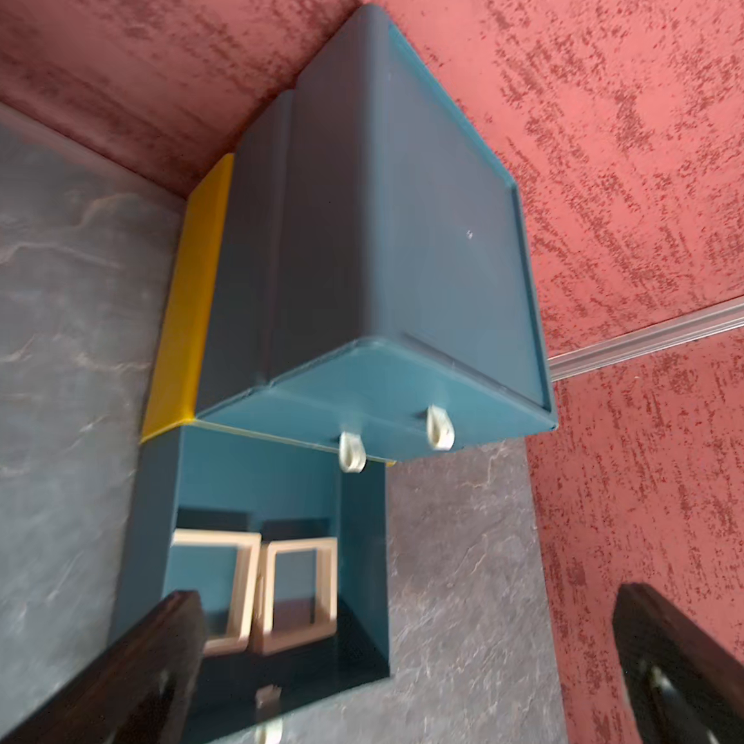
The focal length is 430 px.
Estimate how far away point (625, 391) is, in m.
0.764
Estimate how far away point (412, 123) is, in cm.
24.8
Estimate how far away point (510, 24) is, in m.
0.282
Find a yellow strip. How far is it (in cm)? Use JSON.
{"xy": [185, 326], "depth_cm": 29.2}
